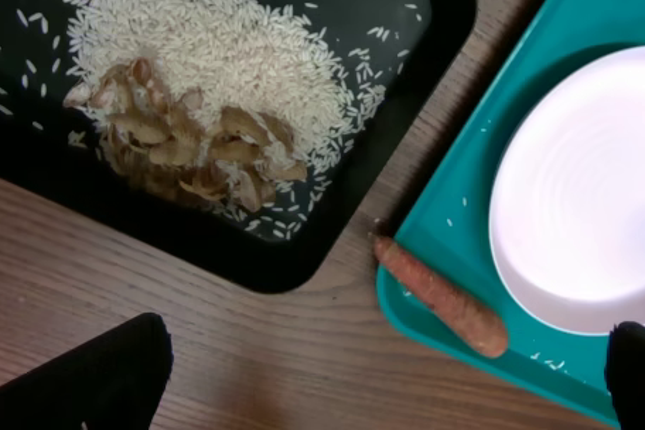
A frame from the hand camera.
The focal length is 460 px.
[request] The carrot is the destination. Which way should the black tray at pixel <28, 156> be pushed: left or right?
[1] left
[2] right
[reply] [2] right
[request] Which vertical direction in the frame gets the black tray at pixel <28, 156> over to the carrot?
[1] up
[2] down
[reply] [2] down
[request] Taking the black tray at pixel <28, 156> as reference, does the white plate at pixel <632, 174> lie to the right or left of it in the picture?
[1] left
[2] right
[reply] [2] right
[request] quick one: in the image, would the carrot go down or up to get to the white plate at pixel <632, 174>?
[1] up
[2] down
[reply] [1] up
